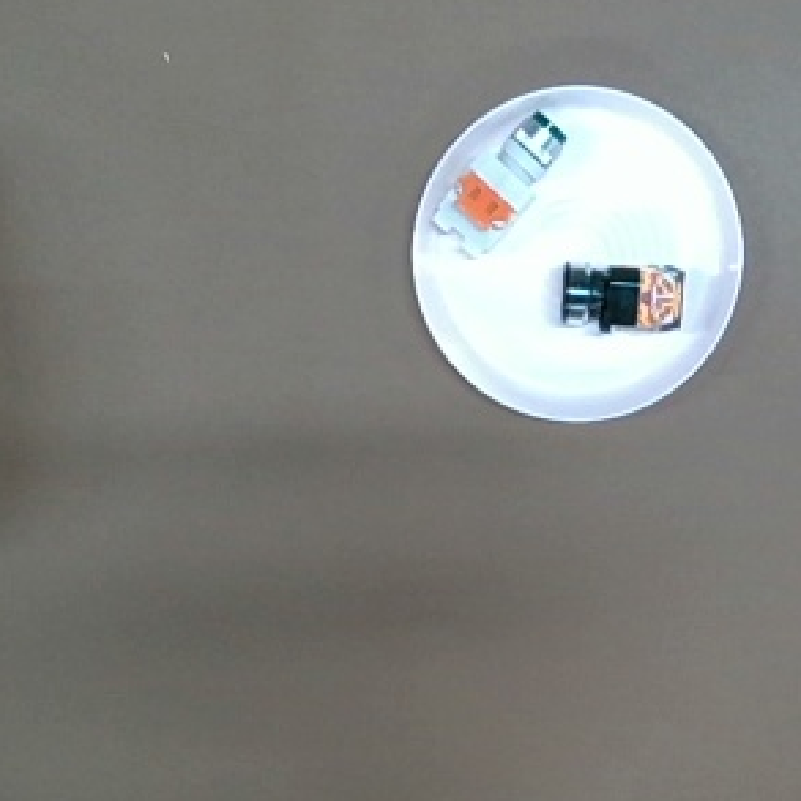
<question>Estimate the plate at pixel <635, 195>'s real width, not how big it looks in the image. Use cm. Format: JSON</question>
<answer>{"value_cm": 18.4}</answer>
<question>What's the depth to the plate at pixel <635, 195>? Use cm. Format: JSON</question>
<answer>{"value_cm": 59.5}</answer>
